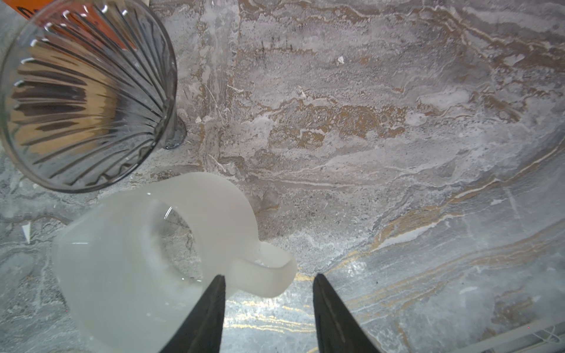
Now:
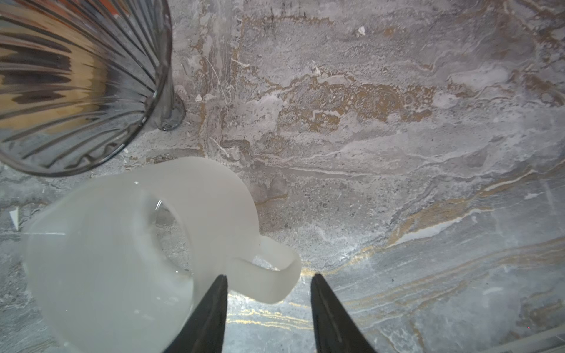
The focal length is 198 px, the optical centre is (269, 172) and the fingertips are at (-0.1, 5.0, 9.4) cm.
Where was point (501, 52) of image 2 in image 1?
[462, 77]
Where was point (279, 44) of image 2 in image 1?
[270, 72]
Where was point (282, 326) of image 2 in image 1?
[276, 329]
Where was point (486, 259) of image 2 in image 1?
[460, 261]
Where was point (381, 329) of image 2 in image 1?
[368, 330]
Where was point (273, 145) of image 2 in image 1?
[265, 160]
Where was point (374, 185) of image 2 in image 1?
[356, 195]
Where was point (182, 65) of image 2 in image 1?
[184, 91]
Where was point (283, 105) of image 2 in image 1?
[273, 124]
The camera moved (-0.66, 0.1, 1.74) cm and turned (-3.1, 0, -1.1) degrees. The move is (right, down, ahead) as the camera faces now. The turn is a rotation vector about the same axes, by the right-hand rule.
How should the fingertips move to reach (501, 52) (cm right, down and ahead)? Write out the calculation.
Same point in image 1: (462, 77)
Lens distortion: small
With the camera's turn undone = (462, 77) rotated by (3.1, 0, 1.1) degrees = (469, 67)
Disparity in x = 469 − 501 = -32 px
Pixels from centre = 469 − 269 = 200 px
Depth = (focal length × move right − pixels from centre × move ahead) ÷ disparity = (198 × (-0.66) − 200 × 1.74) ÷ (-32) = (-130.68 − 348) ÷ (-32) = -478.68 ÷ (-32) = 15.0 cm
Right of the camera ≈ 17.6 cm
Down from the camera ≈ -8.5 cm
From the fingertips = (right, down, depth) − fingertips = (17.6, -8.5, 15.0) − (-0.1, 5.0, 9.4) = (17.7, -13.5, 5.6) cm
If I closed now, would that point be between the fingertips? no
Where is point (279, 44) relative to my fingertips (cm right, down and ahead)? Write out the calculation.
Same point in image 1: (270, 72)
Lens distortion: small
With the camera's turn undone = (270, 72) rotated by (3.1, 0, 1.1) degrees = (272, 58)
Disparity in y = 58 − 44 = 14 px
Pixels from centre = 58 − 172 = -114 px
Depth = (focal length × move down − pixels from centre × move ahead) ÷ disparity = (198 × 0.1 − (-114) × 1.74) ÷ 14 = (19.8 − (-198.36)) ÷ 14 = 218.16 ÷ 14 = 15.6 cm
Right of the camera ≈ 0.9 cm
Down from the camera ≈ -9.5 cm
From the fingertips = (right, down, depth) − fingertips = (0.9, -9.5, 15.6) − (-0.1, 5.0, 9.4) = (1.0, -14.5, 6.2) cm
If I closed now, would that point be between the fingertips? no
